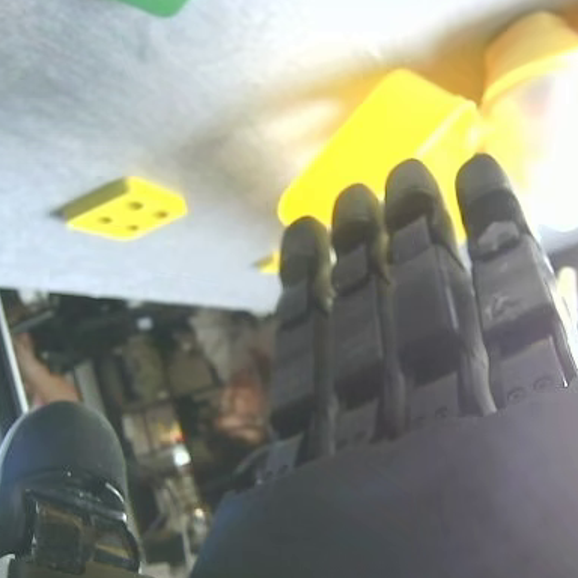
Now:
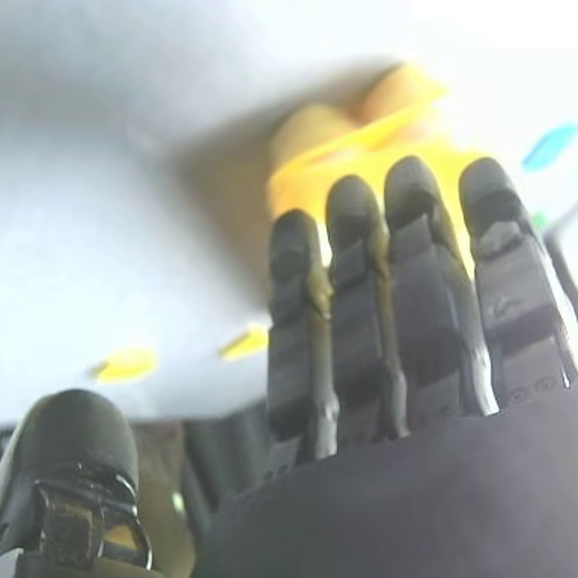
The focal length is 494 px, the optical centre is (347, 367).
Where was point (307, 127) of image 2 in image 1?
[528, 39]
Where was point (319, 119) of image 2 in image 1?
[541, 31]
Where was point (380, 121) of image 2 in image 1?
out of view
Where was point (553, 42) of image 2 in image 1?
out of view
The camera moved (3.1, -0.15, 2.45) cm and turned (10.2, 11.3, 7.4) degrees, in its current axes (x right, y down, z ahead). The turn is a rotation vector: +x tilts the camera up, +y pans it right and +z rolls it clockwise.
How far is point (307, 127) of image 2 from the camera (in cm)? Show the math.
Same point in image 1: (528, 39)
Lens distortion: small
Corrected for the turn = (528, 39) rotated by (-10.2, -11.3, -7.4) degrees = (380, 152)
Shift in x = 380 - 307 = 73 px
Pixels from centre = 380 - 347 = 33 px
Depth = (focal length * move right - pixels from centre * move ahead) / shift = (494 * 3.1 - 33 * 2.45) / 73 = (1531.4 - 80.85) / 73 = 1450.55 / 73 = 19.9 cm
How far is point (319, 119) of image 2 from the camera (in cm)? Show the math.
Same point in image 1: (541, 31)
Lens distortion: small
Corrected for the turn = (541, 31) rotated by (-10.2, -11.3, -7.4) degrees = (390, 145)
Shift in x = 390 - 319 = 71 px
Pixels from centre = 390 - 347 = 43 px
Depth = (focal length * move right - pixels from centre * move ahead) / shift = (494 * 3.1 - 43 * 2.45) / 71 = (1531.4 - 105.35) / 71 = 1426.05 / 71 = 20.1 cm
